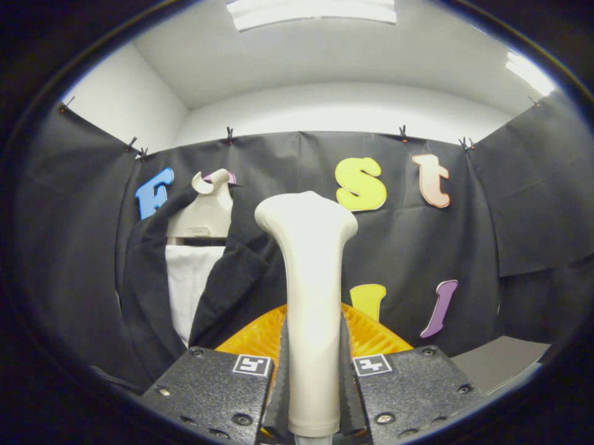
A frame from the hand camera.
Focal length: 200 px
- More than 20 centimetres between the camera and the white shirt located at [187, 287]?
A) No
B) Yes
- B
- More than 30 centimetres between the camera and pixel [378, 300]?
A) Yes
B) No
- A
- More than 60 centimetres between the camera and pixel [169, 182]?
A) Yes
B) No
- A
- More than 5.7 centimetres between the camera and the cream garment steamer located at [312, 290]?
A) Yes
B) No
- A
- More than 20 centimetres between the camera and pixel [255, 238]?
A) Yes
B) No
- A
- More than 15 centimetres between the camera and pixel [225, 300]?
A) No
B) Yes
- B
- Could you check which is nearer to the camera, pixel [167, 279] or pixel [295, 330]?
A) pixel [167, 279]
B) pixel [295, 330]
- B
